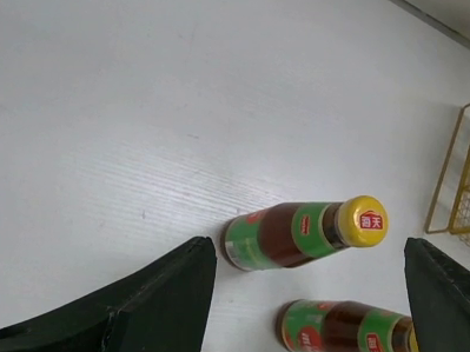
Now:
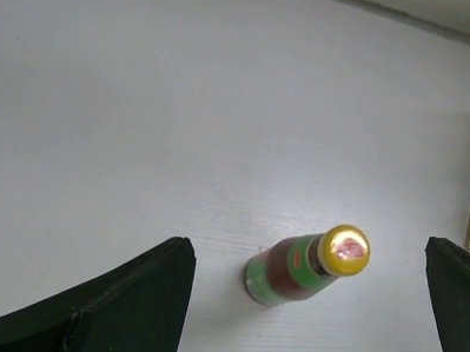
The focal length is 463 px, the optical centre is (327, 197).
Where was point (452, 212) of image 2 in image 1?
[417, 195]
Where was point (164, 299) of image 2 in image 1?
on the gripper
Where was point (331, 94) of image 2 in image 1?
[320, 62]
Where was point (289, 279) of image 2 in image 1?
[290, 245]
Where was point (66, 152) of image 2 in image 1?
[35, 77]
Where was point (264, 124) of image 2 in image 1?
[253, 81]
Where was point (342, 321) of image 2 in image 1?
[311, 293]
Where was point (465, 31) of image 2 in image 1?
[446, 22]
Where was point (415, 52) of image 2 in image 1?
[401, 34]
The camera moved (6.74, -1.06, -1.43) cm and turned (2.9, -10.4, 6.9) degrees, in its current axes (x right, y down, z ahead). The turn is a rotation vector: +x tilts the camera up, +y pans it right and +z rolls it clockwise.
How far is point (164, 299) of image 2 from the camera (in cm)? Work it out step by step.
Match in image 1: it moves with the camera, so can't triangulate
Depth by eye ≈ 12.0 cm
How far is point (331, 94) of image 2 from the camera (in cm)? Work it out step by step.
Match in image 1: (320, 62)
Lens distortion: small
Corrected for the turn = (320, 62) rotated by (-2.9, 10.4, -6.9) degrees = (389, 83)
Shift in x = 389 − 331 = 58 px
Pixels from centre = 389 − 327 = 62 px
Depth = (focal length × move right − pixels from centre × move ahead) / shift = (463 × 6.74 − 62 × (-1.43)) / 58 = (3120.62 − (-88.66)) / 58 = 3209.28 / 58 = 55.3 cm
